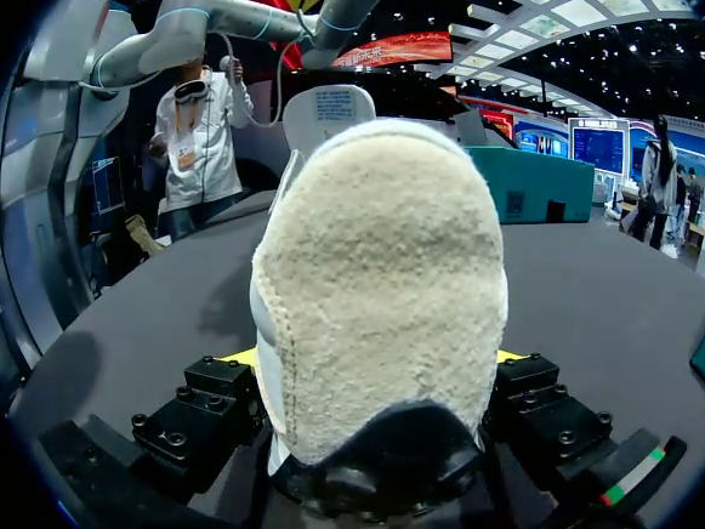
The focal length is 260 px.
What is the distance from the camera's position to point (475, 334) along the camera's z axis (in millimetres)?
54

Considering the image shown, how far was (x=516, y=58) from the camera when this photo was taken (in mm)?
3609

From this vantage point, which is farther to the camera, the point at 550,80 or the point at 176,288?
the point at 550,80

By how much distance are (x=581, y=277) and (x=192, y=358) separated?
386mm

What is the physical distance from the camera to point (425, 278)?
0.05 meters

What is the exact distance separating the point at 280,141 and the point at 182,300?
2.51 m

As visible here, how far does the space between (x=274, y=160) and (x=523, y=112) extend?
20.028ft

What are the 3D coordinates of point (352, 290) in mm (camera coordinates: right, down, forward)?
(0, 5, 53)

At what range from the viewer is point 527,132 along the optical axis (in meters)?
4.50

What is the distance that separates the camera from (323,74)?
203.6 cm

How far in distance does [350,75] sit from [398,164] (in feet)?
8.96

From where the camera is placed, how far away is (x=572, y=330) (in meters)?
0.14

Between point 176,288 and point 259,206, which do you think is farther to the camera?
point 259,206

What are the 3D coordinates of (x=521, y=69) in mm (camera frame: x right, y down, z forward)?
(3920, -4626, 3779)

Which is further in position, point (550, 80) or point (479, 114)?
point (550, 80)

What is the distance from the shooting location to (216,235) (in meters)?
0.43

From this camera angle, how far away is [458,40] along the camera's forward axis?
11.952 feet
